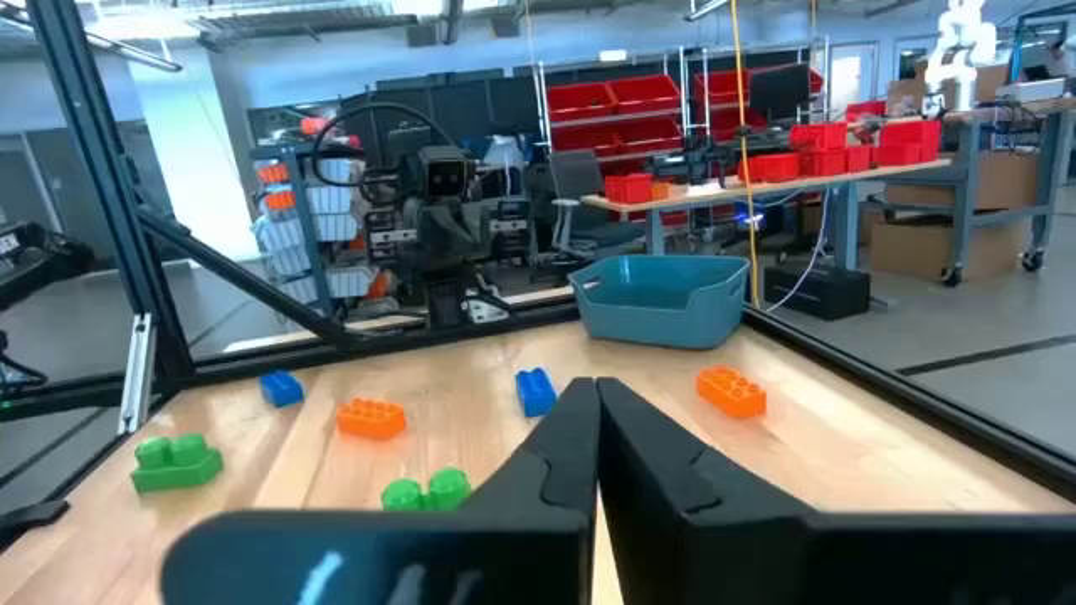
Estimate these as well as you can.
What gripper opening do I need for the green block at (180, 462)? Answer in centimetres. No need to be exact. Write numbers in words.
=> four centimetres
